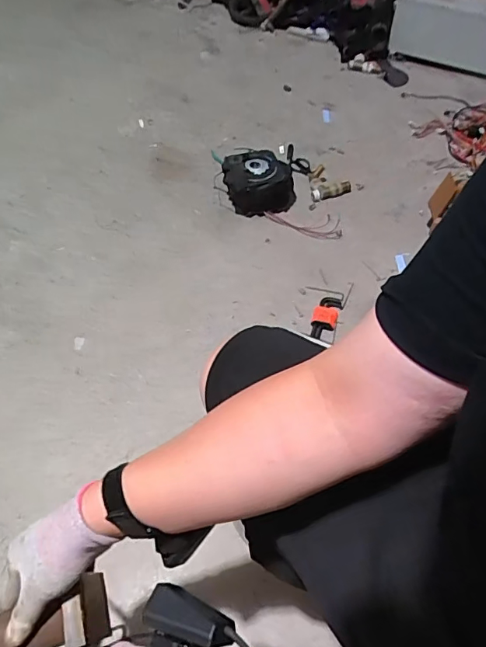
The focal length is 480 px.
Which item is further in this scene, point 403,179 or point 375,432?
point 403,179

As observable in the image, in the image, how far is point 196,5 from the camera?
73.15 inches

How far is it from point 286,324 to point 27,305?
24.15 inches

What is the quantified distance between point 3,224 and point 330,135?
39.28 inches

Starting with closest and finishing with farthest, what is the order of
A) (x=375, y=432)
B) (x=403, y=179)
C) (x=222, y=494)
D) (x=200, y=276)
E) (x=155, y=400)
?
(x=375, y=432)
(x=222, y=494)
(x=155, y=400)
(x=200, y=276)
(x=403, y=179)

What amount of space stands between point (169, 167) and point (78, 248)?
0.367m

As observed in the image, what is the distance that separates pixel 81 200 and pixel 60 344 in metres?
0.452

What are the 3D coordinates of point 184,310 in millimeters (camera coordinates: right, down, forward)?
(-136, -31, 1116)

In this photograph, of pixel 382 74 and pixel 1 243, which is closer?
pixel 1 243

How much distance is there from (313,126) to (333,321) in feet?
2.537

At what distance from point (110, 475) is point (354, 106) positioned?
5.030 ft

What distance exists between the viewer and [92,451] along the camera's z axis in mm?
926

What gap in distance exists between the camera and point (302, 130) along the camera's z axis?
59.38 inches

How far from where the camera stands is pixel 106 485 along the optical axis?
17.02 inches

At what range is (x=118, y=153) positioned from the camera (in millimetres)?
1405

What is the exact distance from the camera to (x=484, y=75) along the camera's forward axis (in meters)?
1.585

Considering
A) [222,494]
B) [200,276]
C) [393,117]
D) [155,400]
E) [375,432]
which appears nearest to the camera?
[375,432]

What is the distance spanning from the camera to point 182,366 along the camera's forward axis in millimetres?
1037

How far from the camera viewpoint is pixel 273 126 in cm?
152.5

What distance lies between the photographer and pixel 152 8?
5.787ft

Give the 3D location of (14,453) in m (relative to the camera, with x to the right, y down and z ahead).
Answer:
(-0.444, 0.254, 0.932)

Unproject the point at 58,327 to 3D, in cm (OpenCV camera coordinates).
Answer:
(-42.5, 0.9, 110.3)

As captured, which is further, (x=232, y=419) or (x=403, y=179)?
(x=403, y=179)
